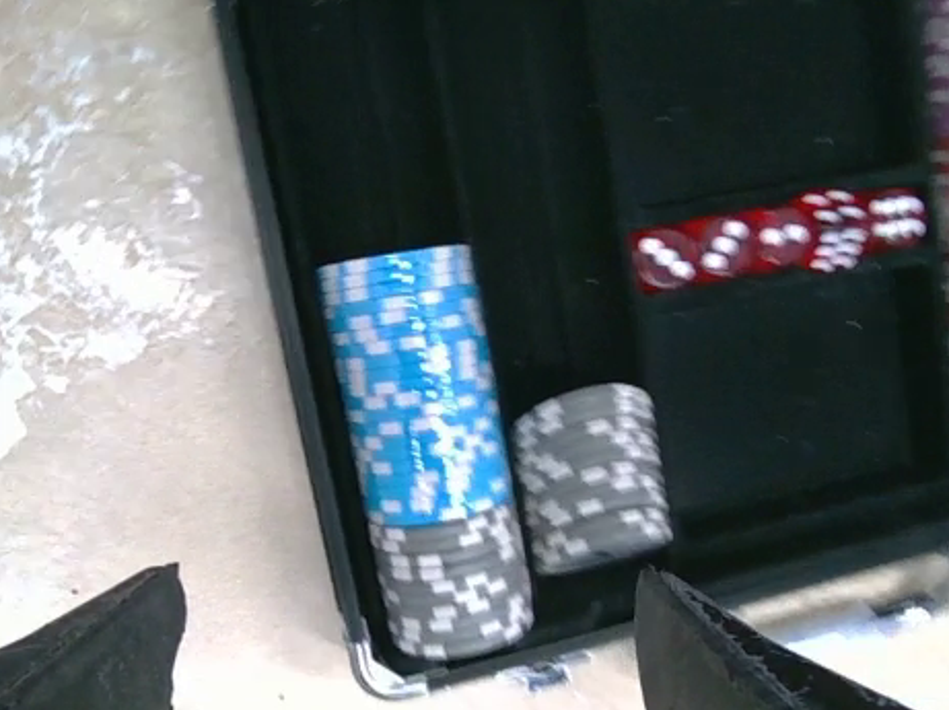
<question>Lateral offset direction of the case @ (511, 95) relative to the TCP: left or right? Tell me briefly.</question>
<answer>Right, I think.</answer>
<question>How far away does the case @ (511, 95) sit from the point where this was shot? Tell me briefly.</question>
<answer>24.8 cm or so.</answer>
